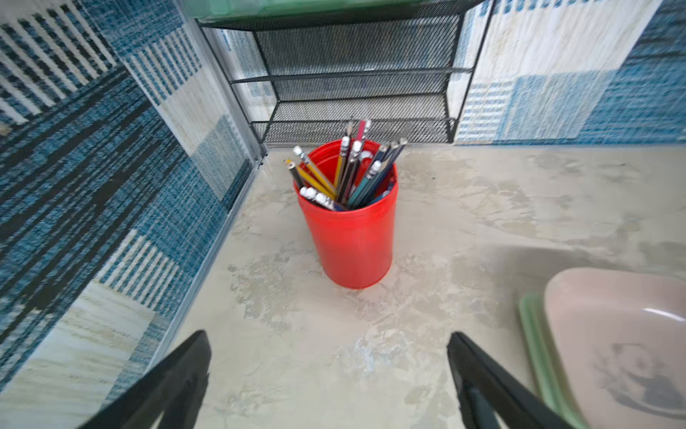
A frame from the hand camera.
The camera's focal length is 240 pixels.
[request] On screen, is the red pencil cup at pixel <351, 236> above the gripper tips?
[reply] yes
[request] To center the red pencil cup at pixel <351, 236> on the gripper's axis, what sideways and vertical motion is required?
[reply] right by 0.7 in, down by 1.6 in
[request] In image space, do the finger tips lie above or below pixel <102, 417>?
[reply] above
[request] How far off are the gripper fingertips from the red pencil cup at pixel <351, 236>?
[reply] approximately 5.6 in
